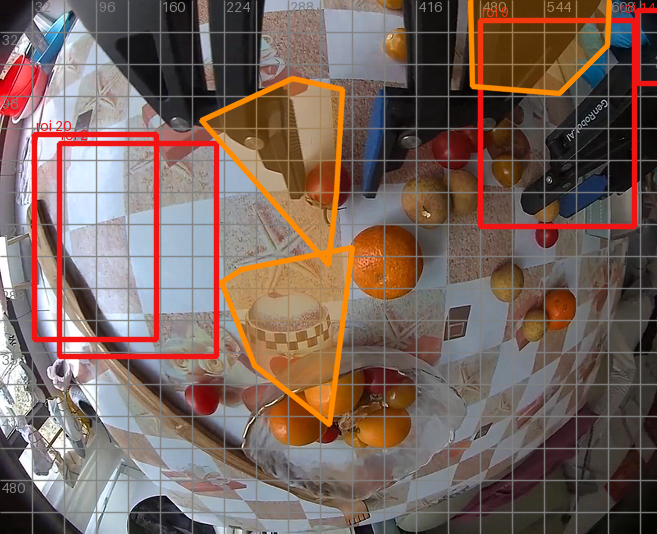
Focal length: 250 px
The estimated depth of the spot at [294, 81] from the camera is 116 millimetres.
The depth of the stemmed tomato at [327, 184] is 112 millimetres.
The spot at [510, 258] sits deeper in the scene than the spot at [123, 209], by 41 millimetres.
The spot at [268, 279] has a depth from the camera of 134 millimetres.
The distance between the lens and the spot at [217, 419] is 147 millimetres.
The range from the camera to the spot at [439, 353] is 159 millimetres.
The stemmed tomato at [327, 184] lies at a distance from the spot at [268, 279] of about 60 millimetres.
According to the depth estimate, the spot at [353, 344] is 148 millimetres from the camera.
